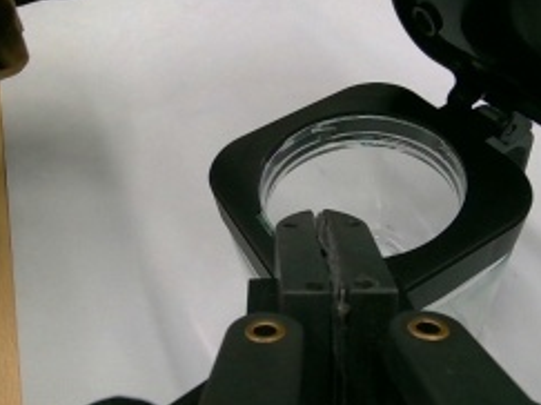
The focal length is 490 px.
What is the range offset of the spot at (114, 321) behind the spot at (281, 250)?
12.0 centimetres.
the spot at (259, 56) vs the spot at (323, 368), which is further away
The spot at (259, 56).
Pick the nearer of the spot at (141, 265) and the spot at (453, 7).
The spot at (453, 7).
Camera distance of the spot at (453, 145)?
13.7 centimetres.
